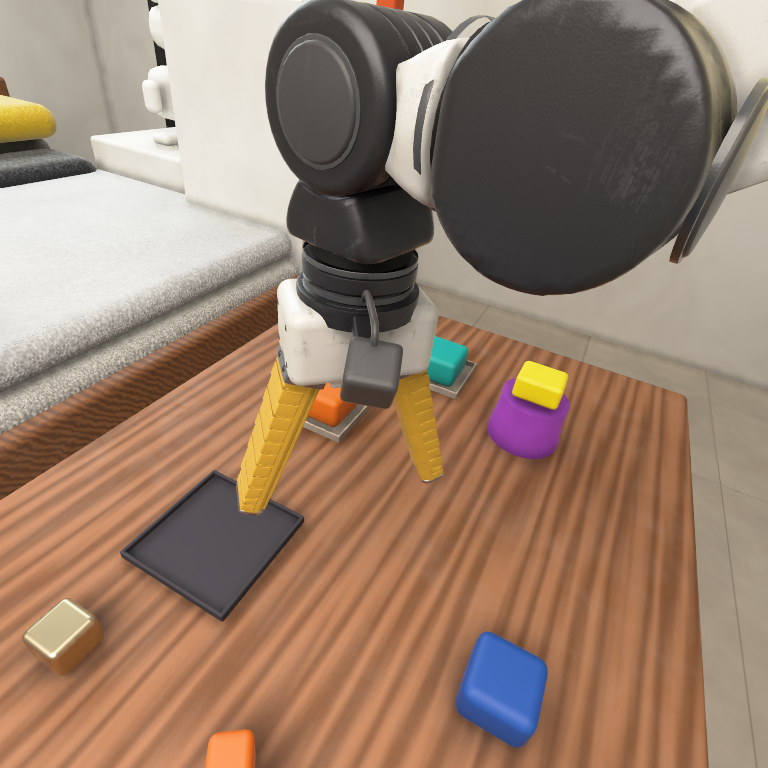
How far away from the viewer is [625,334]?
2571mm

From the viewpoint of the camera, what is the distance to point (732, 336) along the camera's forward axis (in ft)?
7.682

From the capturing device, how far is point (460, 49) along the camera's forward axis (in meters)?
0.161

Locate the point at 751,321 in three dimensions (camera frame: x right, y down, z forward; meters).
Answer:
(1.783, -0.303, 2.273)

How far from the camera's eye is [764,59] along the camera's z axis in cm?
14.0

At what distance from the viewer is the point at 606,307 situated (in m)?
2.546

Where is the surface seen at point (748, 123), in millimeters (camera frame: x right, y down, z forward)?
(98, -70, 126)

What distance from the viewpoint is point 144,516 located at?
0.500 m

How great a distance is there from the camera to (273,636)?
416mm

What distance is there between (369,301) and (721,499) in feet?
6.638

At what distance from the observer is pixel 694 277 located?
229.0 cm

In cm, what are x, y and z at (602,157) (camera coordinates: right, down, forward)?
(6.1, -6.3, 13.0)

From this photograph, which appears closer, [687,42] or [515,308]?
[687,42]

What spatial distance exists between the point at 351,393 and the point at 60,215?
6.918 ft

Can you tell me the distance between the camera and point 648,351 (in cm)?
256.1

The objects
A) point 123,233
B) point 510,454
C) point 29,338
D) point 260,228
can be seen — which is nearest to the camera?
point 510,454

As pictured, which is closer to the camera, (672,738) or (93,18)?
(672,738)

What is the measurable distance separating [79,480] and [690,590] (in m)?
0.678

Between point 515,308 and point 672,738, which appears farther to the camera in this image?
point 515,308

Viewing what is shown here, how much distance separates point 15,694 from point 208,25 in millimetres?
1974

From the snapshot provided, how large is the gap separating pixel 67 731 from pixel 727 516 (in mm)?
1977

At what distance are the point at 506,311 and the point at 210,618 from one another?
2.620 metres

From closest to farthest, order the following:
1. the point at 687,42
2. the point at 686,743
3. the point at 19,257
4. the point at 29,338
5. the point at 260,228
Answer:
1. the point at 687,42
2. the point at 686,743
3. the point at 29,338
4. the point at 19,257
5. the point at 260,228
